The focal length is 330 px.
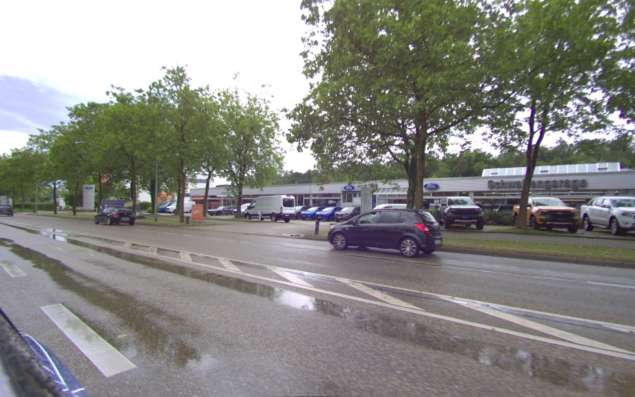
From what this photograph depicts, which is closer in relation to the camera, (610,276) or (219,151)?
(610,276)

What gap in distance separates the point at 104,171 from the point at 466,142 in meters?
36.3

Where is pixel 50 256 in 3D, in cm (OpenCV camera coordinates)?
(-752, 165, 948)

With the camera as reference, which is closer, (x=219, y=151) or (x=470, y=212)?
(x=470, y=212)

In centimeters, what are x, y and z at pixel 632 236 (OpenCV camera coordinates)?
(1394, 164, 1437)

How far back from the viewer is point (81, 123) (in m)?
35.9

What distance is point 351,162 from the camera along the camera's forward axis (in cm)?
1837

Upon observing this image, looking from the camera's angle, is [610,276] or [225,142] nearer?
[610,276]

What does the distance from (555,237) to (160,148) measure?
77.7 feet

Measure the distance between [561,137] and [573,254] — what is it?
8.12 m

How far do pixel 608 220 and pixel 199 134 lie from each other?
2612cm

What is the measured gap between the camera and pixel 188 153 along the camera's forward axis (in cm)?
2435

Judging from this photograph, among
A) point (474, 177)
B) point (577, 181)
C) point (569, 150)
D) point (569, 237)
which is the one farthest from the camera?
point (474, 177)

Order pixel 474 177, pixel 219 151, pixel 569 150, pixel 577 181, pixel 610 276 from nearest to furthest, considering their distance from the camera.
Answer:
pixel 610 276
pixel 569 150
pixel 219 151
pixel 577 181
pixel 474 177

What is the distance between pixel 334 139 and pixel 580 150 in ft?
38.4

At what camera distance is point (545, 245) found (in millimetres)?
11899

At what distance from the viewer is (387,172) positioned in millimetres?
19138

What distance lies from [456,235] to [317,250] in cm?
439

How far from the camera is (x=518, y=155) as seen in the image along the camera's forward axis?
15107 mm

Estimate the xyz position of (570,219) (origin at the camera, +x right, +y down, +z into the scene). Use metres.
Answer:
(12.51, 1.03, 16.00)

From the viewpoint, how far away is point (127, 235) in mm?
16410

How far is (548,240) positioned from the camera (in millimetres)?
13449

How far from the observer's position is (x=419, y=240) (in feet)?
31.6
